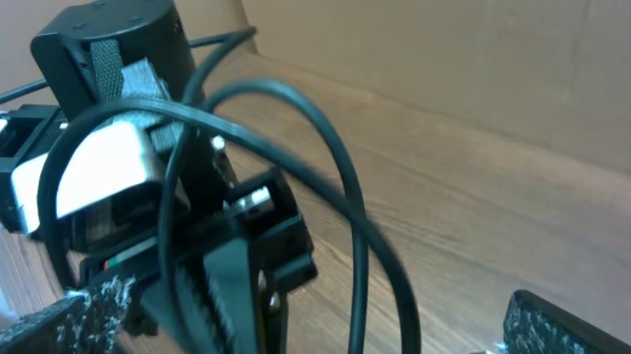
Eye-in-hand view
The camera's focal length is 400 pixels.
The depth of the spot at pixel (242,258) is 15.8cm.
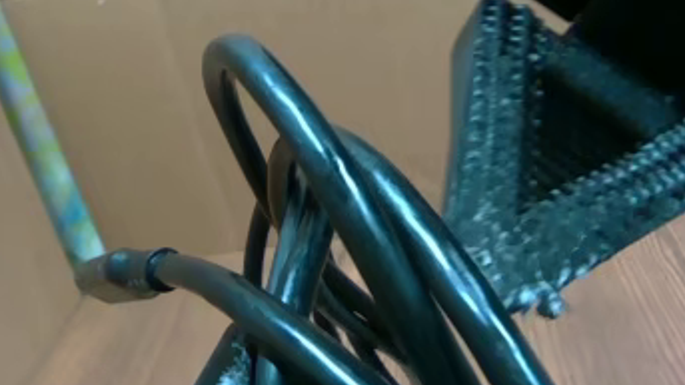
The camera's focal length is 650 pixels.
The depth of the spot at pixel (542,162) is 12.6cm.
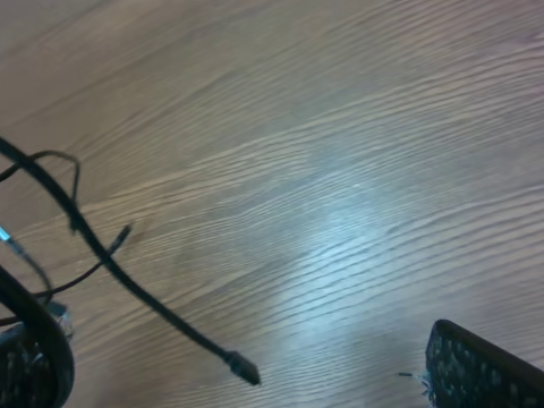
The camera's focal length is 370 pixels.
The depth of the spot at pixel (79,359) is 48.7cm.
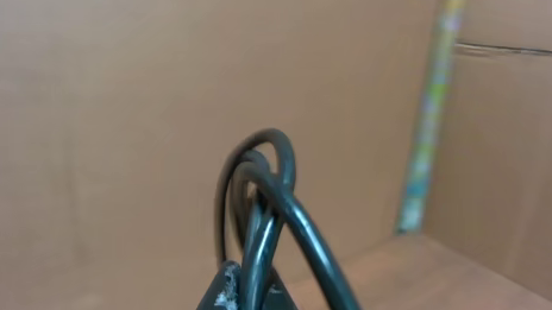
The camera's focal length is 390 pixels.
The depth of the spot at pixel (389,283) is 77.2cm.
